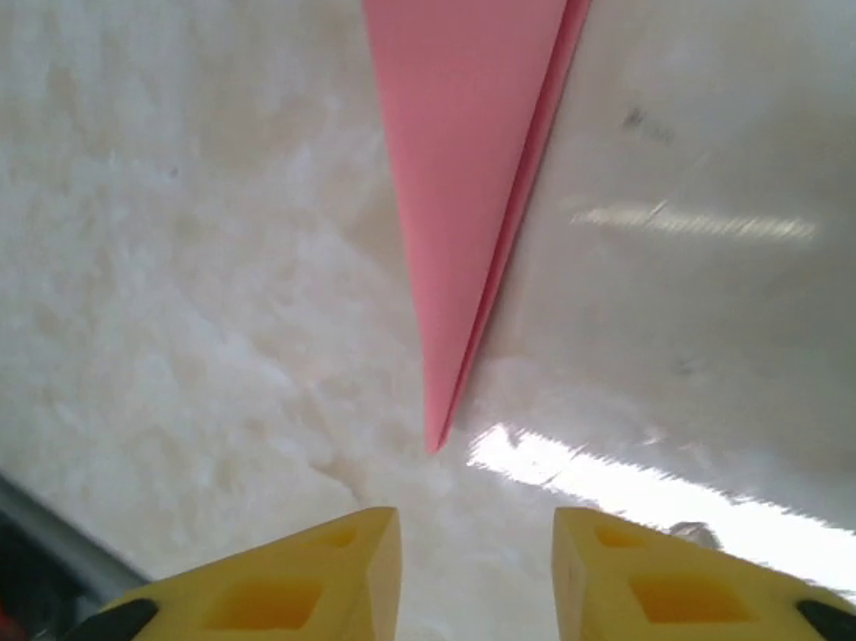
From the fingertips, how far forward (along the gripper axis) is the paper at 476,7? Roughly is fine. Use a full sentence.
Depth-wise, along the approach, the paper at 476,7 lies in front of the fingers by 0.10 m.
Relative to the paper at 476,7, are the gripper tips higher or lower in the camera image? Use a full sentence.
The gripper tips are lower in the camera image.
